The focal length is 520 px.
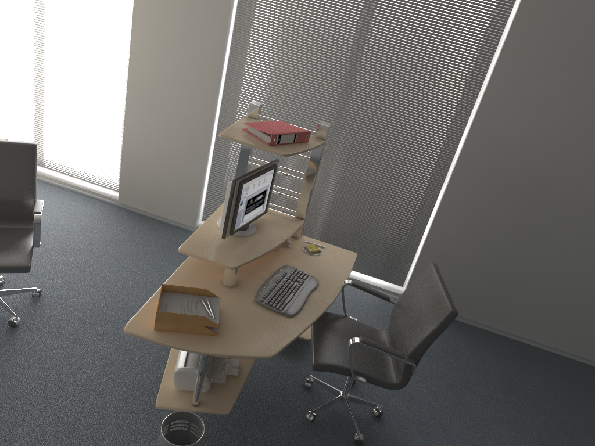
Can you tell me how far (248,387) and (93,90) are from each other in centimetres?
296

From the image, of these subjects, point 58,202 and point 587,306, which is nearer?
point 587,306

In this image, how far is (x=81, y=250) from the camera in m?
4.16

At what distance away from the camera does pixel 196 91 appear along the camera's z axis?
4.26 m

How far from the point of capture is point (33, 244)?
3.17 m

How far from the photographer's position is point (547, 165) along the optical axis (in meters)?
3.84

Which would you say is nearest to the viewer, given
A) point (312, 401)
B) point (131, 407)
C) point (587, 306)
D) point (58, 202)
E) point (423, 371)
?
point (131, 407)

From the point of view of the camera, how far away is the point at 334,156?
4282 millimetres

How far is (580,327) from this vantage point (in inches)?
169

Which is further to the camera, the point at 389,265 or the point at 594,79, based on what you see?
the point at 389,265

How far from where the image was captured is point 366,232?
449cm

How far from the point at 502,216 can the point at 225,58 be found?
2.55 meters

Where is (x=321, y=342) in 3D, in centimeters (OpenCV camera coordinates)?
(14, 69, 299)

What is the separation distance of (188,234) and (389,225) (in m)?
1.82

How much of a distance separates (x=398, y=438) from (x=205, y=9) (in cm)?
337

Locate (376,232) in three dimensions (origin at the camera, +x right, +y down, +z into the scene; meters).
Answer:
(0.68, 0.08, 4.47)

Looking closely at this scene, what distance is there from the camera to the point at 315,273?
327 cm

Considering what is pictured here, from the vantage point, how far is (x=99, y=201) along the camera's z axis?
4.89m

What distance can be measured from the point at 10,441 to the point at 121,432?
533 millimetres

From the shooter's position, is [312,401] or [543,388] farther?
[543,388]

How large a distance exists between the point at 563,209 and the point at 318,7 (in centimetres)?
241

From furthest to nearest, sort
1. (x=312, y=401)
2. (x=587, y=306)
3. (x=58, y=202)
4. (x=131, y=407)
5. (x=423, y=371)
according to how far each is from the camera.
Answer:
(x=58, y=202)
(x=587, y=306)
(x=423, y=371)
(x=312, y=401)
(x=131, y=407)

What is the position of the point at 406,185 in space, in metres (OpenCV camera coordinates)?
(0.90, -0.31, 4.24)
